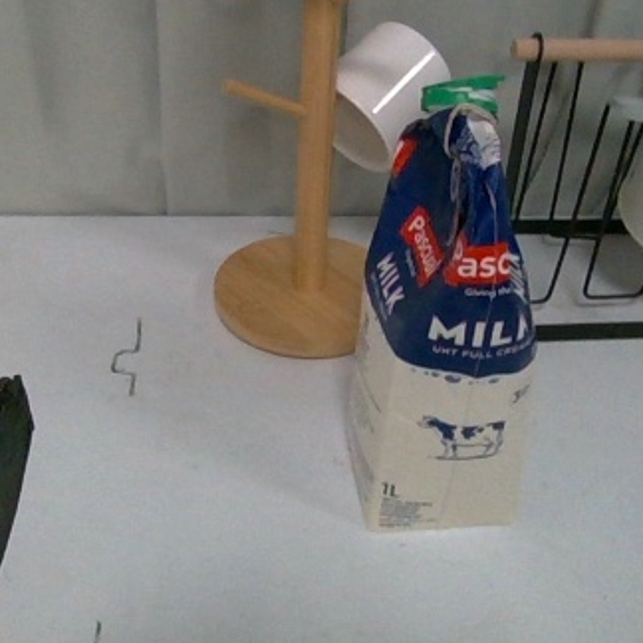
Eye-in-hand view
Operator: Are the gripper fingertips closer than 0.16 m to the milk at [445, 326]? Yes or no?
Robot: no
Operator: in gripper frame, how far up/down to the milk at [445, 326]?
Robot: down: 0.125 m
